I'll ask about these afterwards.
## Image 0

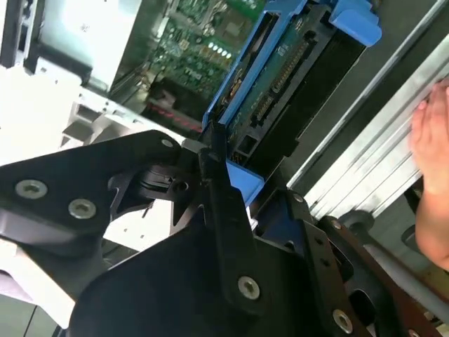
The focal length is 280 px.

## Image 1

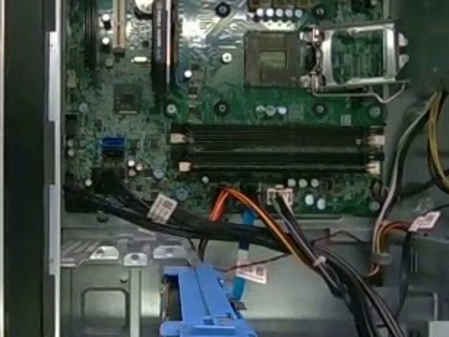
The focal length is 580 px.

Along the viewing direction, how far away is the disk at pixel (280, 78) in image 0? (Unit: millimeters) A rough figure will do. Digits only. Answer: 115
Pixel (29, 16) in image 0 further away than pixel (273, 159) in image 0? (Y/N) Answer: Y
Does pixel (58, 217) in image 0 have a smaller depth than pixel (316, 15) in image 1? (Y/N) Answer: Y
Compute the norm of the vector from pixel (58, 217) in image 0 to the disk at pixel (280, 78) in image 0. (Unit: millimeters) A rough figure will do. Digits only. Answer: 94
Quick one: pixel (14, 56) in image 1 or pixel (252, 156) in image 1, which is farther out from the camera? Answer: pixel (252, 156) in image 1
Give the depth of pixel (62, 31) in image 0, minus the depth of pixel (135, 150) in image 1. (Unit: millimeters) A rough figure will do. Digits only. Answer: -169
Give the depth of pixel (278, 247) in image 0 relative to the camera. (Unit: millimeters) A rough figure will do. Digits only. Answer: 90
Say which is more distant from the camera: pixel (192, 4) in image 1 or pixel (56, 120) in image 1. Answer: pixel (192, 4) in image 1
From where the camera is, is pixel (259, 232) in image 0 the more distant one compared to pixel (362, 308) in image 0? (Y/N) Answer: Y
